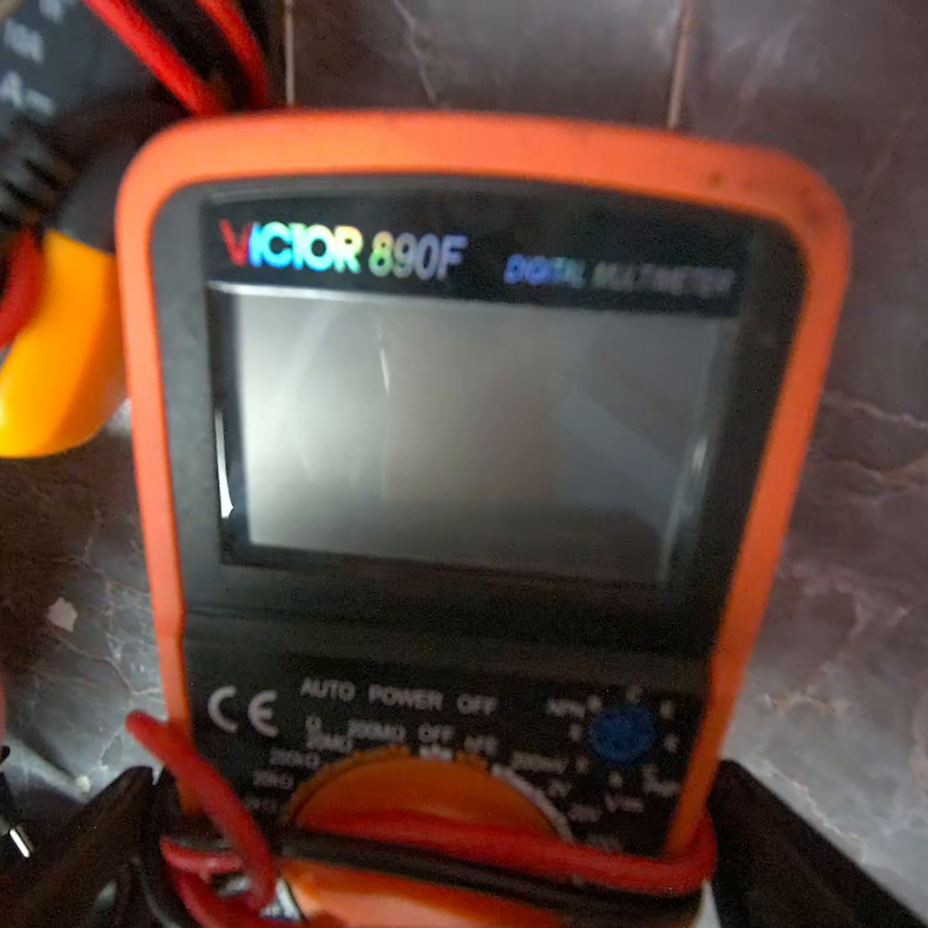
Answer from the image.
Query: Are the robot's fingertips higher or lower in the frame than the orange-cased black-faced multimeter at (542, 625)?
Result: Lower
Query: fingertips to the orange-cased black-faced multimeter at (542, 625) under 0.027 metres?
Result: No
